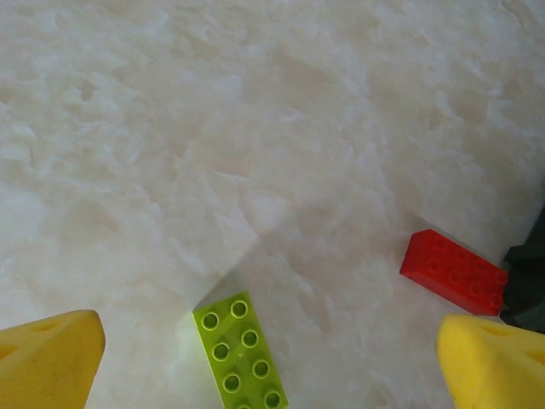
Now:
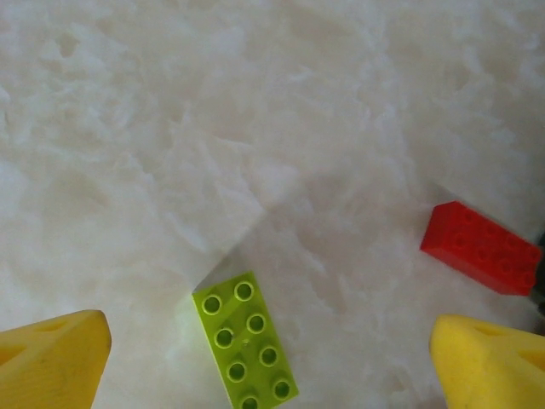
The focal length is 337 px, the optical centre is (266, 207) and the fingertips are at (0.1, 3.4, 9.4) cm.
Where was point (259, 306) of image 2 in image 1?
[252, 322]
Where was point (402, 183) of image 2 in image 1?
[382, 213]
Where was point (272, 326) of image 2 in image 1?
[264, 341]
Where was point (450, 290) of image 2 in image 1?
[428, 310]
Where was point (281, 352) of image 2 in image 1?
[272, 365]
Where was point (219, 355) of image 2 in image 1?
[216, 368]
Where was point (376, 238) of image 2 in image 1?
[360, 262]
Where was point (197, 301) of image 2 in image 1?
[196, 318]
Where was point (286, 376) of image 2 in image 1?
[277, 387]
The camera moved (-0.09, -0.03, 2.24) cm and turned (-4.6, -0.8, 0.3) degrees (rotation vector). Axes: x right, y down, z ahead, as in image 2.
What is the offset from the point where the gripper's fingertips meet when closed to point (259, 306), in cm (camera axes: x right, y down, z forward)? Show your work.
Match in image 1: (252, 322)
Lens distortion: small
Corrected for the turn = (252, 322) rotated by (4.6, 0.8, -0.3) degrees = (258, 293)
Parallax in y = 293 - 306 = -13 px
Pixels from centre = 293 - 207 = 86 px
Depth = (focal length * move down - pixels from centre * move ahead) / parallax = (337 * (-0.03) - 86 * 2.24) / (-13) = (-10.11 - 192.64) / (-13) = -202.75 / (-13) = 15.6 cm
Right of the camera = (x - centre x) * depth / focal length = (259 - 266) * 15.6 / 337 = -0.3 cm
Down from the camera = (y - centre y) * depth / focal length = (306 - 207) * 15.6 / 337 = 4.6 cm
Offset = (right, down, depth) - fingertips = (-0.3, 4.6, 15.6) - (0.1, 3.4, 9.4) = (-0.4, 1.2, 6.2) cm
Would the fingertips close on that exact spot? no
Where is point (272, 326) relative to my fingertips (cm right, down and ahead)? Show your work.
Match in image 1: (264, 341)
Lens distortion: small, but the point shifts too little to triangulate reliably
Depth ≈ 16.1 cm
Right of the camera = (x - centre x) * depth / focal length = (272 - 266) * 16.1 / 337 = 0.3 cm
Down from the camera = (y - centre y) * depth / focal length = (326 - 207) * 16.1 / 337 = 5.7 cm
Offset = (right, down, depth) - fingertips = (0.3, 5.7, 16.1) - (0.1, 3.4, 9.4) = (0.2, 2.3, 6.7) cm
Would the fingertips close on that exact spot? no
